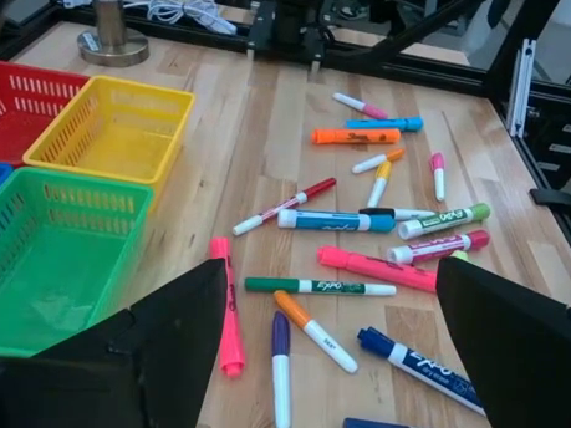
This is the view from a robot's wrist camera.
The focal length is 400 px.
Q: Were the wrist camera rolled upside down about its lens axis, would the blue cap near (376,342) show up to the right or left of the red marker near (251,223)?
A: left
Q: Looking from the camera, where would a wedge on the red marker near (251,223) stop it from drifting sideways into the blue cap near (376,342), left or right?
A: right
